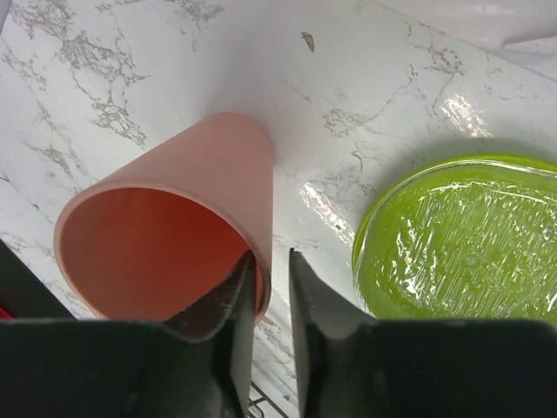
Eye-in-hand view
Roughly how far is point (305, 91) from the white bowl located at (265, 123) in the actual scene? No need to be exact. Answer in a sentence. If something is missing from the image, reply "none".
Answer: none
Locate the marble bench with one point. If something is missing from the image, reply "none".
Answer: (130, 78)
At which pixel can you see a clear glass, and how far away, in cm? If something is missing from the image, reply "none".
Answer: none
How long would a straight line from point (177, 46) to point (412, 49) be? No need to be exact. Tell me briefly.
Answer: 15 cm or so.
